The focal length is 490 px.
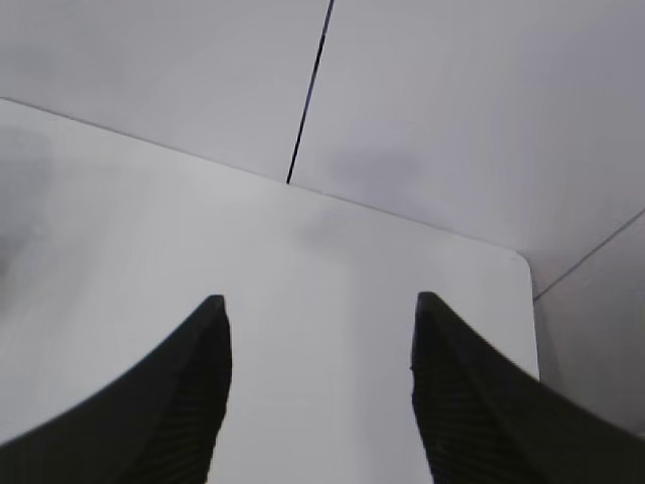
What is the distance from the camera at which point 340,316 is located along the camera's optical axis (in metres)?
0.547

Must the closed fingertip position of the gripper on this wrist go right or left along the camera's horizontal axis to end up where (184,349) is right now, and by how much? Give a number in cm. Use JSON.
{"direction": "left", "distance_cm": 2.4}

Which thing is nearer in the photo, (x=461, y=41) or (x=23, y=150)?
(x=461, y=41)

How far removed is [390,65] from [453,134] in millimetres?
107

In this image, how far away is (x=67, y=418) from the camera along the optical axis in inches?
2.77

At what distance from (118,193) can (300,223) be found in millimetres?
220

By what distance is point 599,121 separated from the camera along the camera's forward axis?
19.45 inches

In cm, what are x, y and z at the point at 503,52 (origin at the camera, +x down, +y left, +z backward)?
(-15.9, -16.5, -46.2)

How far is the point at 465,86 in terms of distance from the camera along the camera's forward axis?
497mm

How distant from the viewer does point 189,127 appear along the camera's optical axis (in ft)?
2.035

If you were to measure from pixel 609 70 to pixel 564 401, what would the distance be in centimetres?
46.7

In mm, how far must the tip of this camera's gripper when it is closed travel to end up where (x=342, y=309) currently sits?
437

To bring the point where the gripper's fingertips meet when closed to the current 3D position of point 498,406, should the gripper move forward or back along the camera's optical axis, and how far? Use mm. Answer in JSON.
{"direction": "back", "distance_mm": 48}

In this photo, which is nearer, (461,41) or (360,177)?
(461,41)

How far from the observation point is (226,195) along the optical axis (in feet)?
2.031

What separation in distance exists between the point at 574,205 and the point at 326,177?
0.979 feet

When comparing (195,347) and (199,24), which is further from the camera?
(199,24)

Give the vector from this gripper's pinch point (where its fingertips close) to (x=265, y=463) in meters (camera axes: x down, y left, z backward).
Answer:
(0.189, 0.052, -0.326)

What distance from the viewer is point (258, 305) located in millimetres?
536

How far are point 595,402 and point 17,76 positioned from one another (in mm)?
1010

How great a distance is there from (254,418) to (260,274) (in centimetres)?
15.6

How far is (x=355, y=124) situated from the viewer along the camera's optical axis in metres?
0.562

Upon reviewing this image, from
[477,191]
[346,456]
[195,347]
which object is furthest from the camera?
[477,191]

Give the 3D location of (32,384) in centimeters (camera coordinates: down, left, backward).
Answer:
(14.4, 26.3, -44.9)

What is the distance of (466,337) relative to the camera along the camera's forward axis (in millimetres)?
95

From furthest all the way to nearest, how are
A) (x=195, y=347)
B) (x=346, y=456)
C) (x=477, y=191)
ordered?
(x=477, y=191)
(x=346, y=456)
(x=195, y=347)

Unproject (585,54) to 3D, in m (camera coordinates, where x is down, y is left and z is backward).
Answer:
(-0.152, -0.232, -0.447)
